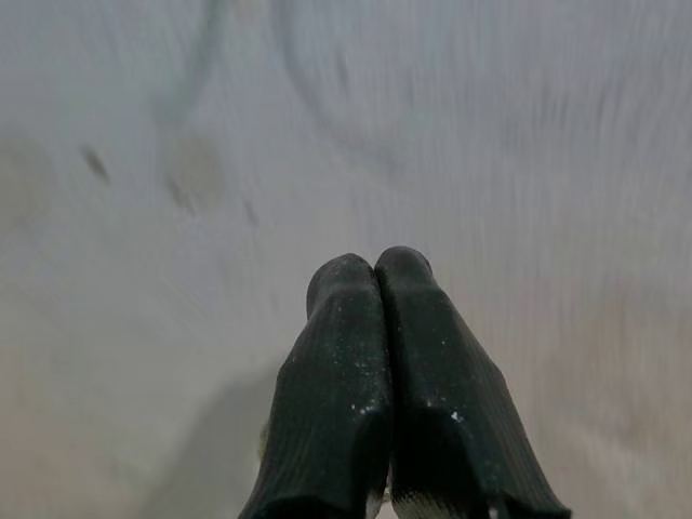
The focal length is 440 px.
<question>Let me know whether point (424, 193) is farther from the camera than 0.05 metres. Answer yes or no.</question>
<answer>Yes.</answer>
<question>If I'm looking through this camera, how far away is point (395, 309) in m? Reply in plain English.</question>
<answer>Point (395, 309) sits about 0.073 metres away.</answer>
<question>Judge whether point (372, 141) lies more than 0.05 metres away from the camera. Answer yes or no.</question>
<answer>Yes.</answer>
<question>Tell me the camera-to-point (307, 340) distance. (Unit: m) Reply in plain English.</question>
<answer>0.068 metres or so.</answer>
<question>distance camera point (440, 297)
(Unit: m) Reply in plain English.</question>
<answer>Approximately 0.082 metres.</answer>
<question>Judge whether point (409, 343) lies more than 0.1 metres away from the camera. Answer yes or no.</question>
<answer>No.</answer>
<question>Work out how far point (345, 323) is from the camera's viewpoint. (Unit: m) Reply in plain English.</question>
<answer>0.066 metres from the camera.</answer>
